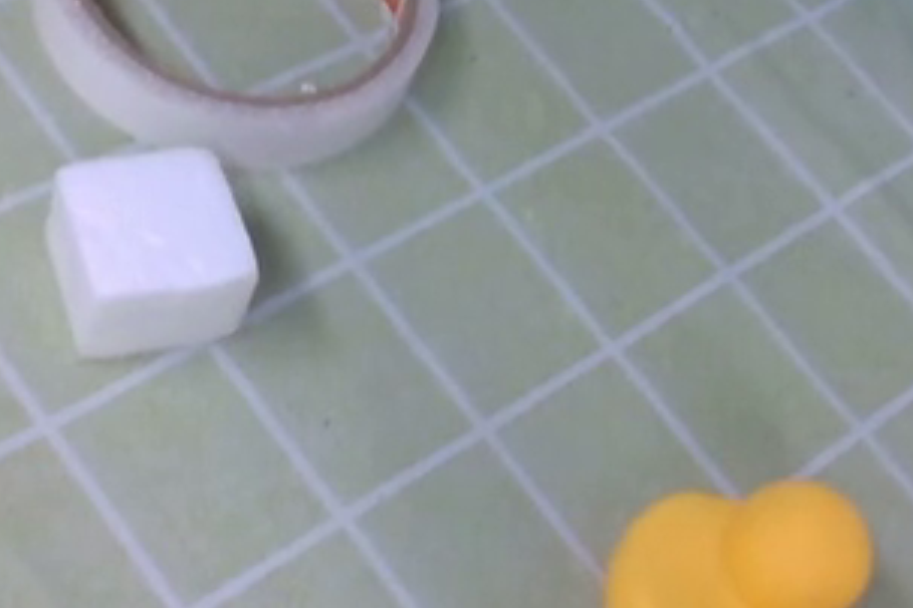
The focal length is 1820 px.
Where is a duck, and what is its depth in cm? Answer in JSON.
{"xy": [730, 591], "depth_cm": 36.6}
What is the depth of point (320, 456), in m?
0.384
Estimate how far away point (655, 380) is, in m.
0.420
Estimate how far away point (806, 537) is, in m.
0.358
